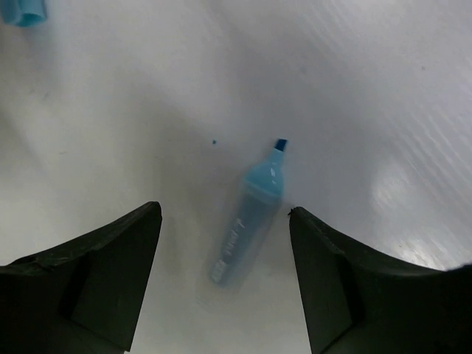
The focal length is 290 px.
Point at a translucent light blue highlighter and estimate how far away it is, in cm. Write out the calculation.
Pixel: (262, 184)
Opposite edges: (226, 285), (280, 139)
Apparent span = sqrt((280 - 226)**2 + (285 - 139)**2) = 156 px
True span ~ 9.0 cm
Depth = focal length * true span / apparent span = 290 * 9.0 / 156 = 16.7 cm
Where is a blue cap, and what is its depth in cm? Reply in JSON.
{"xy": [18, 12], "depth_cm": 17.2}
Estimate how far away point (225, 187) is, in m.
0.163
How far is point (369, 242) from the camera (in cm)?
14.5
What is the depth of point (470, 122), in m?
0.126
